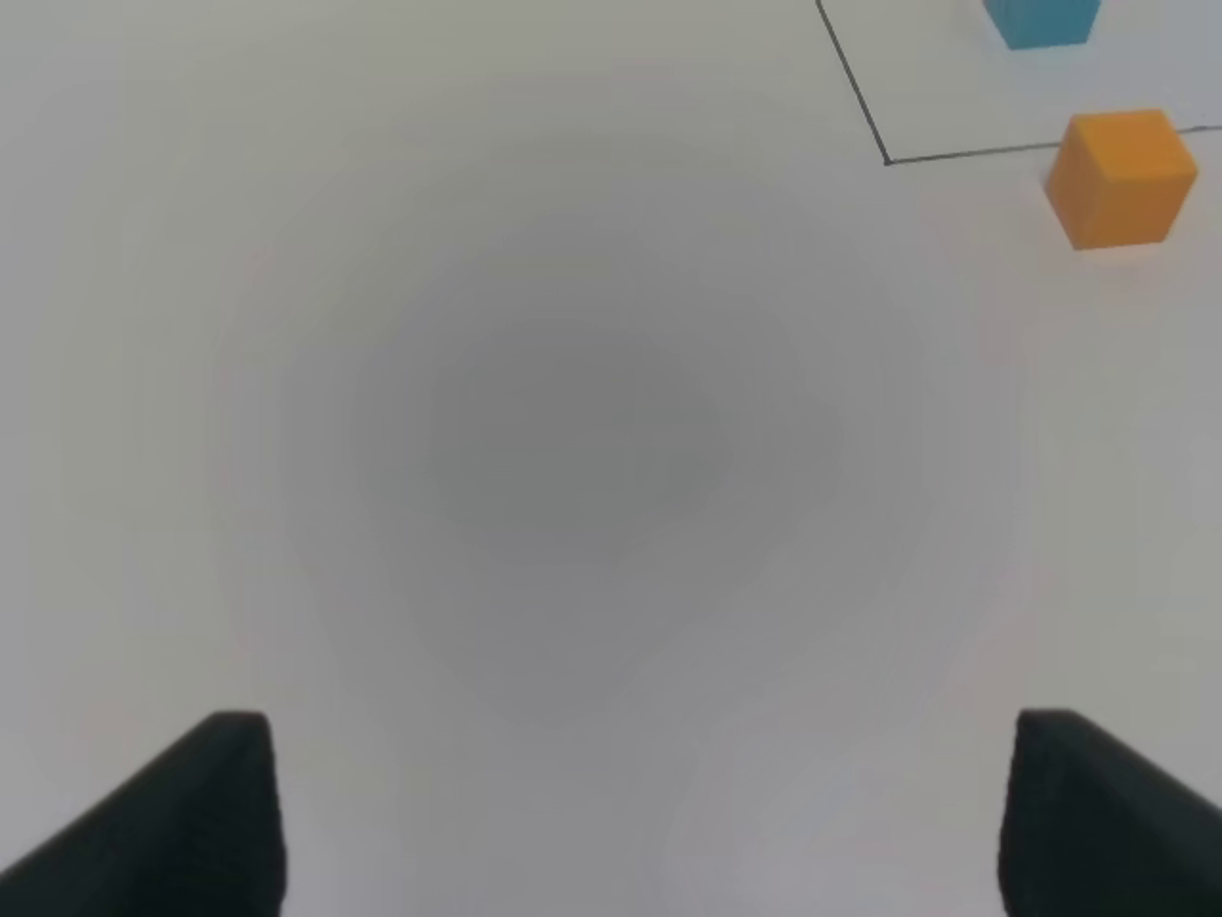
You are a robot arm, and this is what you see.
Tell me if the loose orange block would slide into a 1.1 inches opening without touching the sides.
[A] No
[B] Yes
[A]
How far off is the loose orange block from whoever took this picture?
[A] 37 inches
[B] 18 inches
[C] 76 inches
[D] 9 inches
[B]
